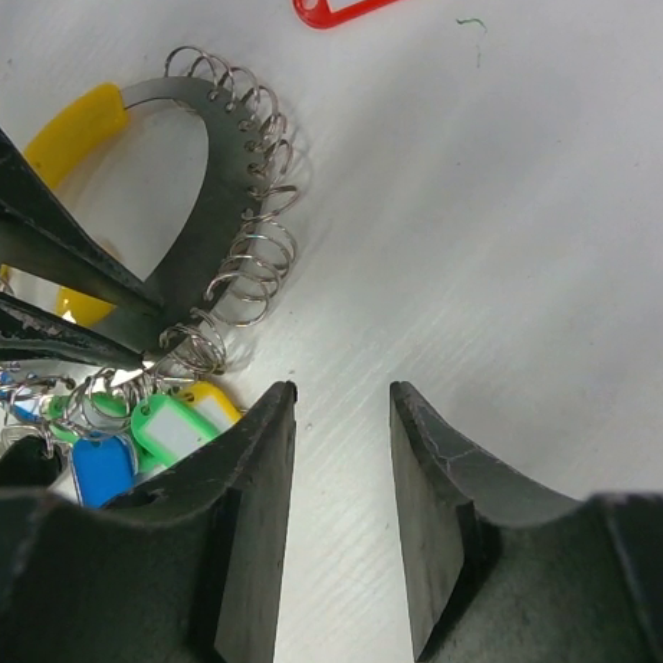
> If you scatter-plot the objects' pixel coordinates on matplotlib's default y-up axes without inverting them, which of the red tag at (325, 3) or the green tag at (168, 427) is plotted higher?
the green tag
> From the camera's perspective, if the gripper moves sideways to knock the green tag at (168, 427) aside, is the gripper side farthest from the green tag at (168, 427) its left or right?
right
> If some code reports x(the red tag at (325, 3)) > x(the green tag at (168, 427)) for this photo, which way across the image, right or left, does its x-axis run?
right
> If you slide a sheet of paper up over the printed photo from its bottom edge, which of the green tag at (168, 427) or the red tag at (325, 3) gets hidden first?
the green tag
